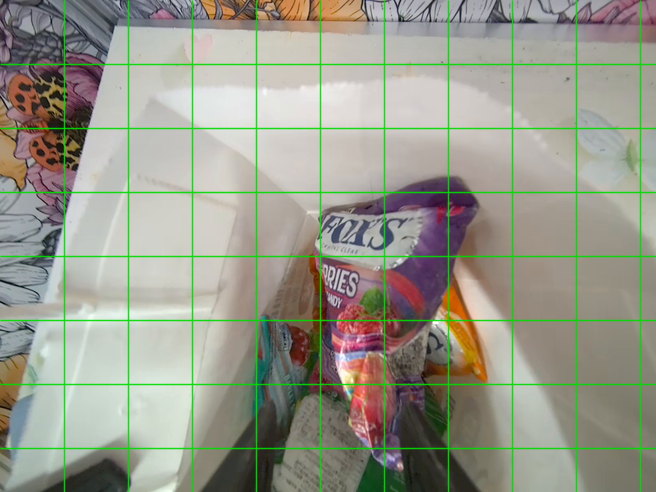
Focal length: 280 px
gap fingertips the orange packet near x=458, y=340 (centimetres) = 9.4
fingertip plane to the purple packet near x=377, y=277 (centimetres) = 4.4
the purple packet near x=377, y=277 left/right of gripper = right
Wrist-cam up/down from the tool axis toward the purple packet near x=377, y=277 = up
